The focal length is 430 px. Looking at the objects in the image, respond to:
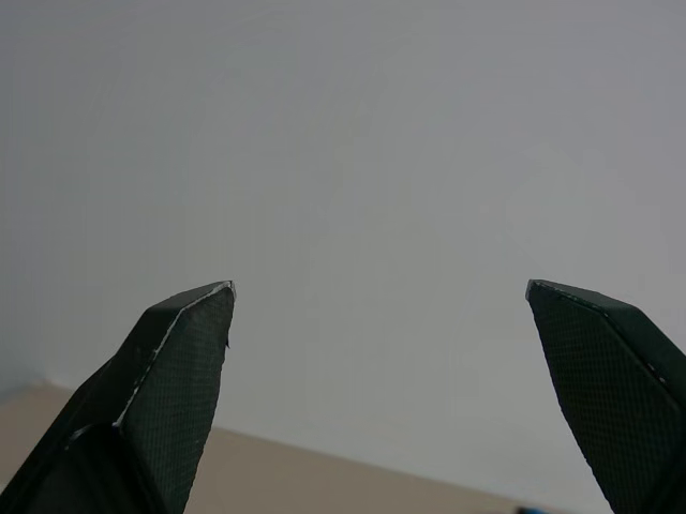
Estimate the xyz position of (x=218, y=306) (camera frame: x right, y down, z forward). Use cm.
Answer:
(-2.7, 1.1, 9.2)

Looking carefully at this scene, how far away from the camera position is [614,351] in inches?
2.72

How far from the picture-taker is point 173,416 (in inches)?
2.67

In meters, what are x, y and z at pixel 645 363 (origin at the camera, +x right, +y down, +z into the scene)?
(0.045, 0.016, 0.063)

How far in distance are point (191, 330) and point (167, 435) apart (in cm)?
1.8

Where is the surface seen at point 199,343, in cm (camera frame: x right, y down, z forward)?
(-2.7, 1.6, 8.0)

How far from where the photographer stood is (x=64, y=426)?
5.6cm

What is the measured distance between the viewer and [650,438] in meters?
0.062

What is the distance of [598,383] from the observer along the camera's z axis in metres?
0.074

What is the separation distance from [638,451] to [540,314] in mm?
37

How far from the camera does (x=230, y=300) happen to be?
0.330 feet

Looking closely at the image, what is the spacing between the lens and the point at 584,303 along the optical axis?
0.260ft

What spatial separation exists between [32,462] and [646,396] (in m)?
0.085

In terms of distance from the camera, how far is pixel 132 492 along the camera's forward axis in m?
0.060

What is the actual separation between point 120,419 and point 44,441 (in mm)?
10

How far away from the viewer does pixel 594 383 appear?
0.075 m
